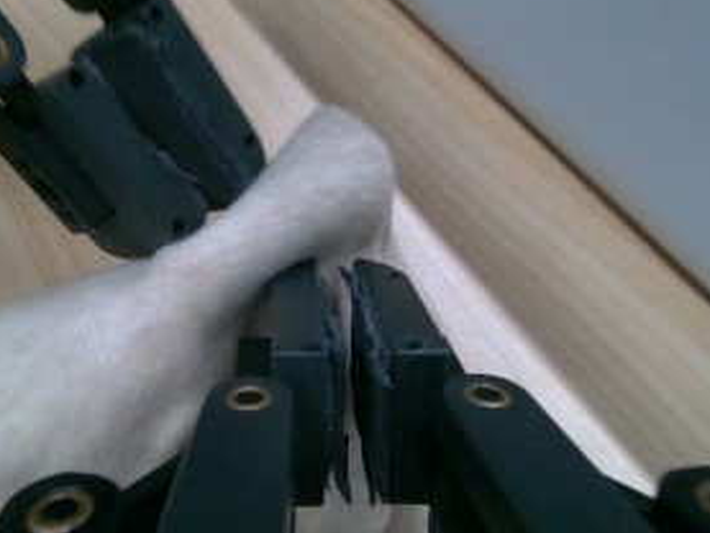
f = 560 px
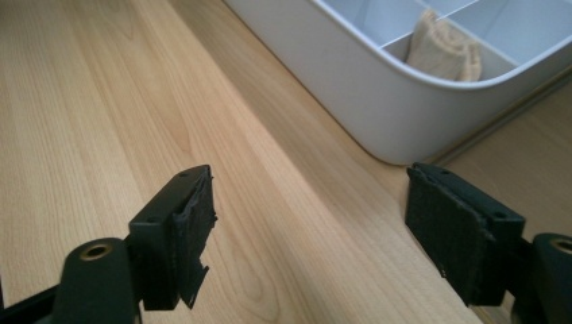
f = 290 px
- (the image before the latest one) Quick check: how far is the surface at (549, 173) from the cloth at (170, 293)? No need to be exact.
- 124 mm
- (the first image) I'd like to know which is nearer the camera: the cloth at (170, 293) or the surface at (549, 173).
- the cloth at (170, 293)
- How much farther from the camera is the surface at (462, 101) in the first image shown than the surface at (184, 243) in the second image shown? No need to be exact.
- 104 mm
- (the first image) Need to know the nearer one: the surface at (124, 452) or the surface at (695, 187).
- the surface at (124, 452)
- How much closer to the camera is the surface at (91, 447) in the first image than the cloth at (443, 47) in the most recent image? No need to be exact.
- 100 mm
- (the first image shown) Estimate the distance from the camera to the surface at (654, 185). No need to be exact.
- 143 mm
